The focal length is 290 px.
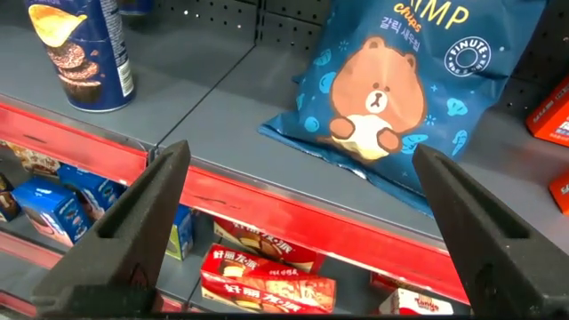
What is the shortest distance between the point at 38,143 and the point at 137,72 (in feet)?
0.406

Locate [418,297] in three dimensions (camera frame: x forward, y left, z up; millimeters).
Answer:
(454, -209, -218)

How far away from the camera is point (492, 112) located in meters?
0.406

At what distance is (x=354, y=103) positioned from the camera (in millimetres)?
231

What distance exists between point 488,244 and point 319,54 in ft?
0.702

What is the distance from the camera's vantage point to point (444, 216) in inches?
3.88

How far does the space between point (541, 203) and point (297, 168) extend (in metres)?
0.246

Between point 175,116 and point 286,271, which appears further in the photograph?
point 286,271

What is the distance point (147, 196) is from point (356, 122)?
0.591 ft

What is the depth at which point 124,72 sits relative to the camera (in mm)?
277

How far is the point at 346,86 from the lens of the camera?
0.759 feet

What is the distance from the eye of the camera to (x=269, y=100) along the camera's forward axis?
1.105 ft

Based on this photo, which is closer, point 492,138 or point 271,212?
point 271,212

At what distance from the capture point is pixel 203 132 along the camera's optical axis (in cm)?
28.2

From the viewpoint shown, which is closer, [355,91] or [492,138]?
[355,91]

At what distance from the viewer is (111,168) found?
0.898 feet

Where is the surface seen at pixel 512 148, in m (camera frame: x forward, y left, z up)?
(0.350, -0.274, 0.010)

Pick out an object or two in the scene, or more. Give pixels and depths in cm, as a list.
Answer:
- blue foil bag (390, 98): 22.2 cm
